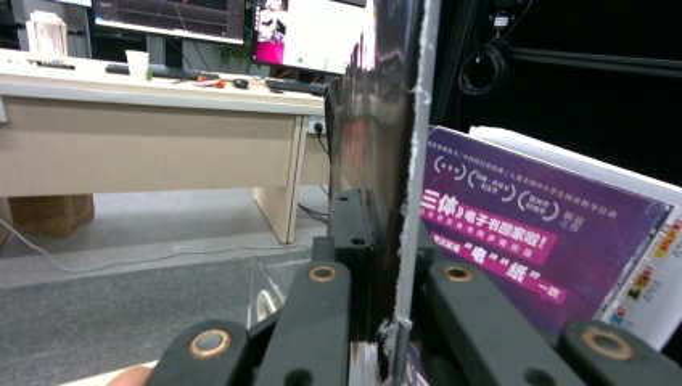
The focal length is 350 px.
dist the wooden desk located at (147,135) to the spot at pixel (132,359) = 0.77 meters
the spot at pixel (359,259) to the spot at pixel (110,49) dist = 4.34 meters
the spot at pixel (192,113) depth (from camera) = 1.33 meters
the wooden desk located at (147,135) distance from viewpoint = 1.30 meters
